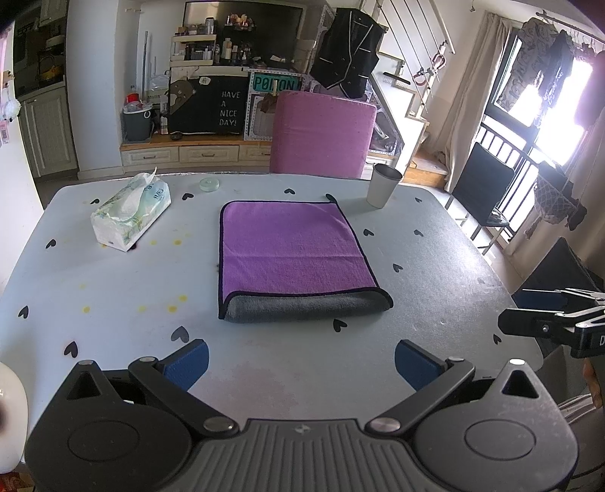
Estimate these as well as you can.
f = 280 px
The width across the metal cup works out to 6.8 cm.
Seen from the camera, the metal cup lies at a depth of 68.6 cm.
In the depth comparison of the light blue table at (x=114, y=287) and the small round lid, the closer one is the light blue table.
